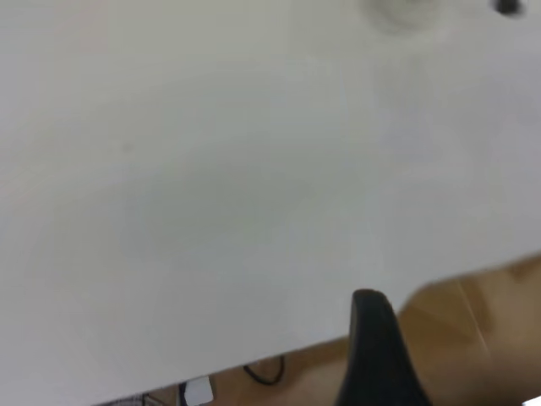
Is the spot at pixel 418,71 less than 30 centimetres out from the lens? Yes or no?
no
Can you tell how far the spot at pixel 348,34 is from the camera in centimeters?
About 55.8 centimetres.
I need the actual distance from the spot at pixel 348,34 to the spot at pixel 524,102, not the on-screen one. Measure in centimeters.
19.3 centimetres
